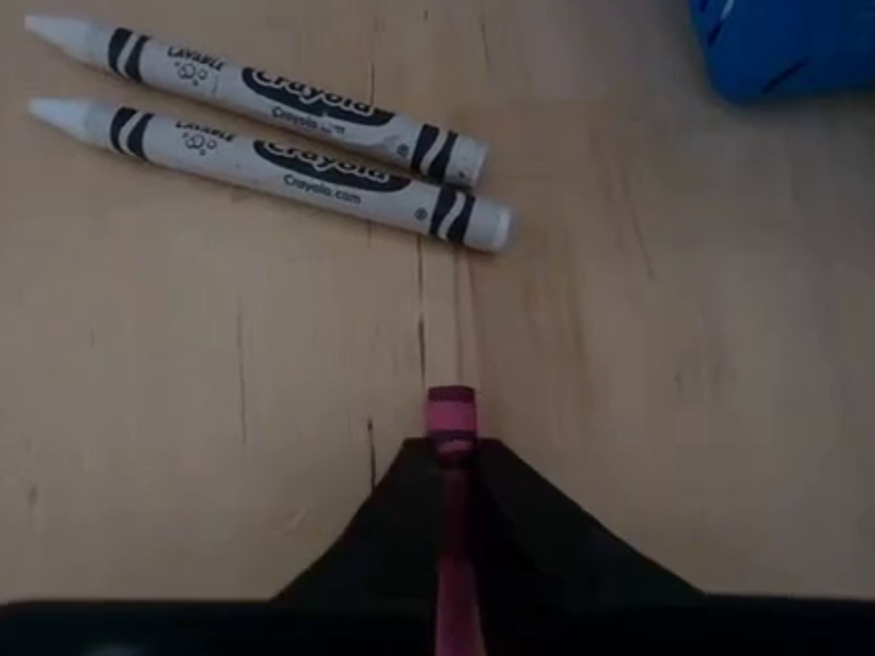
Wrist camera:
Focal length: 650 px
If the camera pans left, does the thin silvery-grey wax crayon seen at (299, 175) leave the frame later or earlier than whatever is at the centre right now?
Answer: Later.
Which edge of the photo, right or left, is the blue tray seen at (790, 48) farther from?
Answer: Left.
